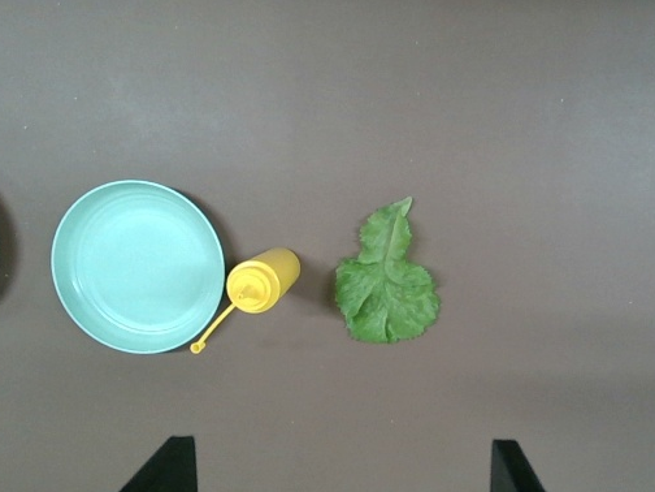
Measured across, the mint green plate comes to 198 millimeters.
